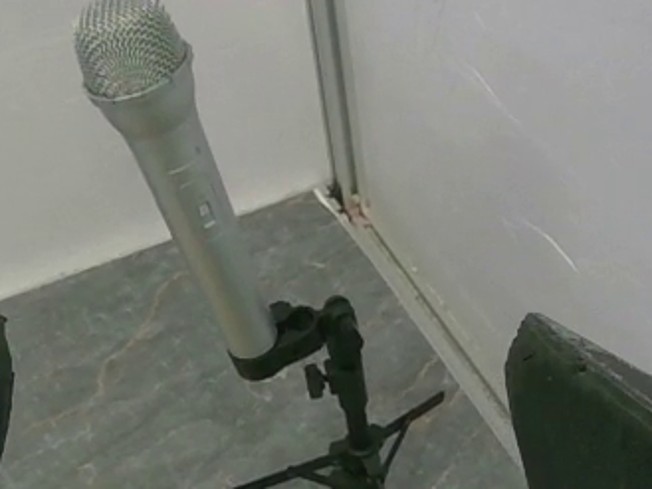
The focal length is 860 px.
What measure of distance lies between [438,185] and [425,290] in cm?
11.7

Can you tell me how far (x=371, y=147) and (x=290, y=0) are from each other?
16.0 centimetres

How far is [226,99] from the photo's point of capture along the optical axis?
83.9 cm

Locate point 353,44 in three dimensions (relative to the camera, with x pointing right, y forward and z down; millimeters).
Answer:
(25, 795, -185)

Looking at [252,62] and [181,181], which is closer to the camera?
[181,181]

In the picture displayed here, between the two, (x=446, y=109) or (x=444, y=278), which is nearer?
(x=446, y=109)

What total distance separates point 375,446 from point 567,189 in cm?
20.9

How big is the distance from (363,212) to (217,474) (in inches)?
13.22

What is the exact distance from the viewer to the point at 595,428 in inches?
4.38

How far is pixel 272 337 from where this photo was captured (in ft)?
1.557

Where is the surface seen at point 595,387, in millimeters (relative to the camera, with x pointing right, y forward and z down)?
(34, 112, 18)

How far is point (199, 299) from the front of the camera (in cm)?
80.9

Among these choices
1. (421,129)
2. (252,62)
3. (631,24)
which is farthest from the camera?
(252,62)

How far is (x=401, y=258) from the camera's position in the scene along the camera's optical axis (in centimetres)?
82.0

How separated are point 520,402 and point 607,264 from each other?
1.275 feet

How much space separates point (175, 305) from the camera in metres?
0.807

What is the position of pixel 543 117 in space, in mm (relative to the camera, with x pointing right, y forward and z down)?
(130, 522, -76)

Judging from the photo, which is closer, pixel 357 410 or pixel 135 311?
pixel 357 410

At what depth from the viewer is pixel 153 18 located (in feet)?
1.126

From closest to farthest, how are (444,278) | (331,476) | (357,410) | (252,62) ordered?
(357,410), (331,476), (444,278), (252,62)

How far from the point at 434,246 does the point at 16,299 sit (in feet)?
1.363

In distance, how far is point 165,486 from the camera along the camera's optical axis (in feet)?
2.152

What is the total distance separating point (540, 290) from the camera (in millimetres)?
607
